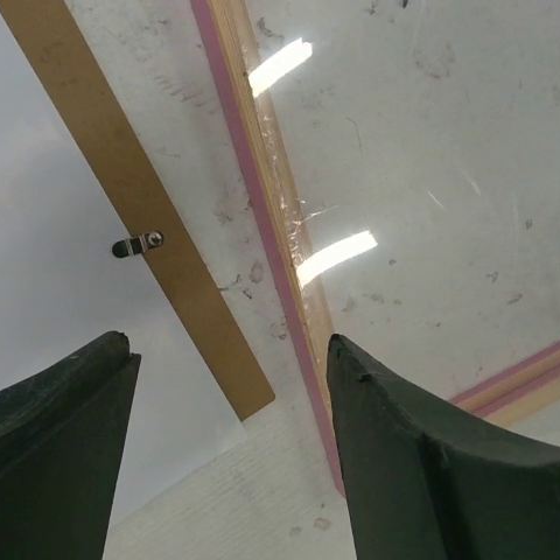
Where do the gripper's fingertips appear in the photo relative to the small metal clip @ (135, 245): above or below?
below

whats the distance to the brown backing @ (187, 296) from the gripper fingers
about 8.8cm

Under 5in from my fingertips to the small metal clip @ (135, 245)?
yes

